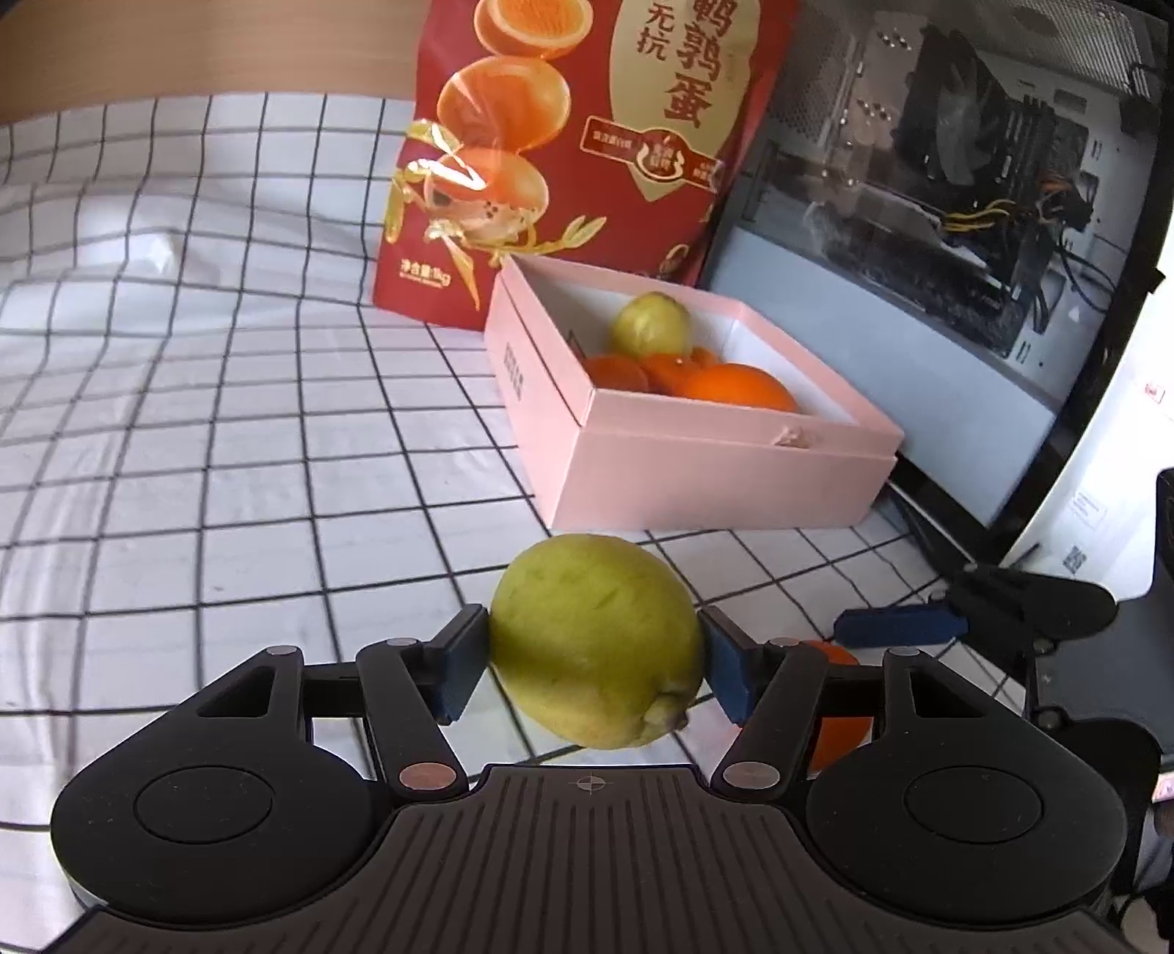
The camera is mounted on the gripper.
Question: please estimate depth for the pink box
Answer: Approximately 23.7cm.

Question: Tell me the width of the pear in the real world.
Answer: Approximately 5.1cm.

